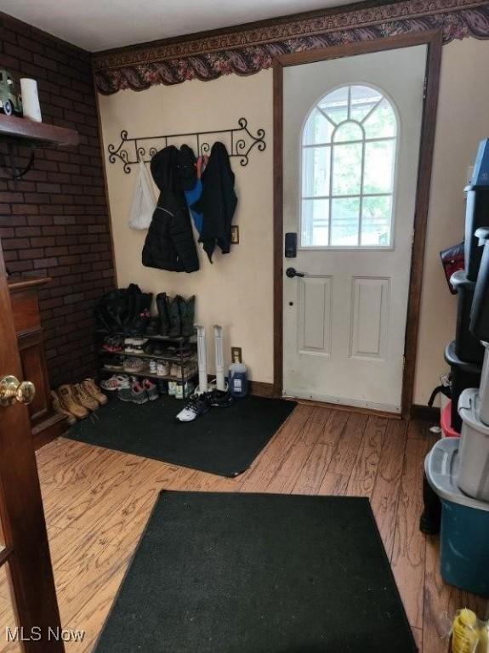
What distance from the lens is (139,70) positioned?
2859mm

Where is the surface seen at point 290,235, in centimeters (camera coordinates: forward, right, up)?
(270, 30, 58)

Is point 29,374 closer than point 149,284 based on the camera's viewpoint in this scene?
Yes

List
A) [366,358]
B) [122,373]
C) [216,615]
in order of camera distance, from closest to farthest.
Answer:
1. [216,615]
2. [366,358]
3. [122,373]

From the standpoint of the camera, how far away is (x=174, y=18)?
7.95ft

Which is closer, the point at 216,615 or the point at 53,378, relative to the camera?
the point at 216,615

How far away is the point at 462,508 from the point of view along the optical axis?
4.53 feet

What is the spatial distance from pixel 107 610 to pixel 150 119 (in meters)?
2.84

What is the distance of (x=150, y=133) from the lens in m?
2.95

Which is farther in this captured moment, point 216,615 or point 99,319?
point 99,319

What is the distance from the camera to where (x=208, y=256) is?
288 cm

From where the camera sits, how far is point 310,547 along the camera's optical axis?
5.48ft

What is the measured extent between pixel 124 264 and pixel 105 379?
35.7 inches

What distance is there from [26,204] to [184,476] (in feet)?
6.08

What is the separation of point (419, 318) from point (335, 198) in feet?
2.89

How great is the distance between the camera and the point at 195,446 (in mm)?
2395

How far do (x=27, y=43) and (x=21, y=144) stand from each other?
60 cm

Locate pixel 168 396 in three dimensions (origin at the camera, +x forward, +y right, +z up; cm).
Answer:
(308, -56, -52)

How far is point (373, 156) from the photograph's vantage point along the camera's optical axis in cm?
243

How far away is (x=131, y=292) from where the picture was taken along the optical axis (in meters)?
3.13

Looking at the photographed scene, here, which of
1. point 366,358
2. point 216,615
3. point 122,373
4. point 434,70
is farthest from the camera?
point 122,373

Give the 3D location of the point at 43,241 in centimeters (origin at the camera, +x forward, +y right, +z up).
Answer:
(266, -127, 54)

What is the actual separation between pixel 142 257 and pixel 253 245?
2.70 feet
